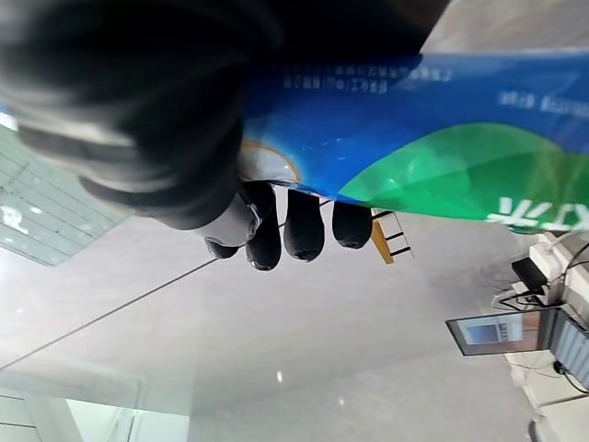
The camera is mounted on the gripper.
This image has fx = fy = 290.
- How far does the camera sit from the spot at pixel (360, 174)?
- 3.5 in
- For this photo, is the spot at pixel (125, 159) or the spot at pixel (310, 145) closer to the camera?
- The spot at pixel (125, 159)
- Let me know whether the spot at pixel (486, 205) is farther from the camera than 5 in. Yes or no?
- No
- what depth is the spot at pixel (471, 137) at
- 2.9 in
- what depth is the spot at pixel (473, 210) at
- 3.2 in
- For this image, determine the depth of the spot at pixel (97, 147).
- 2.6 in
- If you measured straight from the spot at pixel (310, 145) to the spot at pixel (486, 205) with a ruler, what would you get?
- 2.1 in
